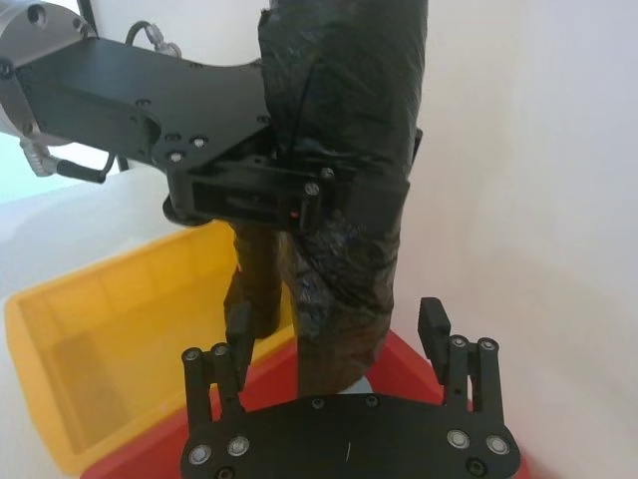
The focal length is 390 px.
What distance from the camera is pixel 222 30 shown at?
38.4cm

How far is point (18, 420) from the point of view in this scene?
1.060ft

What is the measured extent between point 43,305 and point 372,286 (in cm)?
33.5

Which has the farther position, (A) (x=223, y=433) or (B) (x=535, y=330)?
(B) (x=535, y=330)

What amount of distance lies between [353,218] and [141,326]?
34.2 cm

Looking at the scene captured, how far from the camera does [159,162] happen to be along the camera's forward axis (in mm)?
116

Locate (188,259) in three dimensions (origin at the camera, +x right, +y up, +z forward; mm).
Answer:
(-144, -22, 429)

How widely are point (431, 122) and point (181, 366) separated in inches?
11.96

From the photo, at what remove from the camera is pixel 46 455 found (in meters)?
0.306

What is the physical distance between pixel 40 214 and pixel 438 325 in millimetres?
565

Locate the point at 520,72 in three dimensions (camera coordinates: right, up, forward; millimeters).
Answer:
(99, 83, 192)

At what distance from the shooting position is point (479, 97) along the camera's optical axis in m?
0.212

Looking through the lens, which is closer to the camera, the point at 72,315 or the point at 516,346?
the point at 516,346

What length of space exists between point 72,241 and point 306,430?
49.3 centimetres

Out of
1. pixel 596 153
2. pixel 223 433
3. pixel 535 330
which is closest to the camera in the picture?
pixel 223 433

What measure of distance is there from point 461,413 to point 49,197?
24.74 inches

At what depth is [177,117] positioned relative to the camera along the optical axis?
13.3cm

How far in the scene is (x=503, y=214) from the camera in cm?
22.4

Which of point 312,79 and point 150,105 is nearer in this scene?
point 312,79

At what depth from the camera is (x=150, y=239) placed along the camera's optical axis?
49.5cm

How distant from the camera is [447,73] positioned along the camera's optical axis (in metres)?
0.221

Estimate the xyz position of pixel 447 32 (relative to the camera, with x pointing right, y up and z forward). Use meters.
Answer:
(0.069, 0.114, 0.213)

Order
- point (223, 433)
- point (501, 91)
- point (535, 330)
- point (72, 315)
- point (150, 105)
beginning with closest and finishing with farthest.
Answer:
point (223, 433), point (150, 105), point (501, 91), point (535, 330), point (72, 315)
